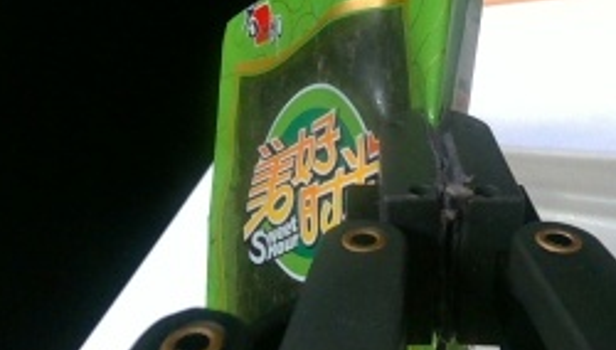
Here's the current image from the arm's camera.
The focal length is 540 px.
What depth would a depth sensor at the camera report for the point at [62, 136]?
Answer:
105.1 cm
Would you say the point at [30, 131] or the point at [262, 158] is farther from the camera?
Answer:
the point at [30, 131]
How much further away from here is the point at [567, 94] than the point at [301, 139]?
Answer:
17.7 cm
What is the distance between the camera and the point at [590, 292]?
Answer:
5.8 cm
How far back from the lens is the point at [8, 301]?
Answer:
103.4 cm
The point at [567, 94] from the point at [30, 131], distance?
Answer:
95.5 cm
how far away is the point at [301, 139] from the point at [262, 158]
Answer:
2.2 cm
